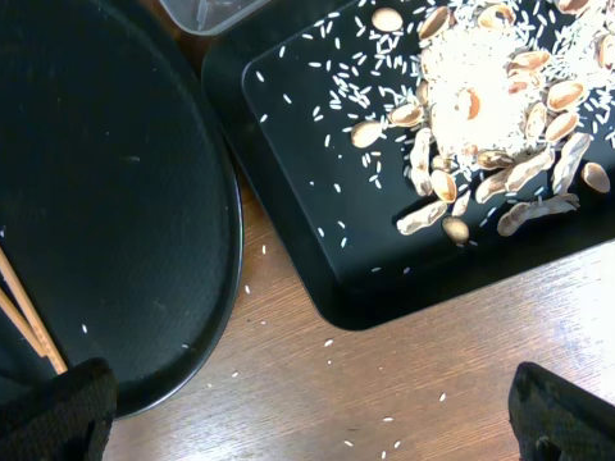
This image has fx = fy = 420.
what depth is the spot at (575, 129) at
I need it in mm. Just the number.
239

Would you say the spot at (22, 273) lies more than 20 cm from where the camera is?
yes

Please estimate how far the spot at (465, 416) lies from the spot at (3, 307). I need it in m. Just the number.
0.377

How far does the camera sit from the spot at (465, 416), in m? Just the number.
0.305

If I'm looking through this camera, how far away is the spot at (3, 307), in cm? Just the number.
34.2

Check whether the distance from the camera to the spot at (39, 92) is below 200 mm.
no

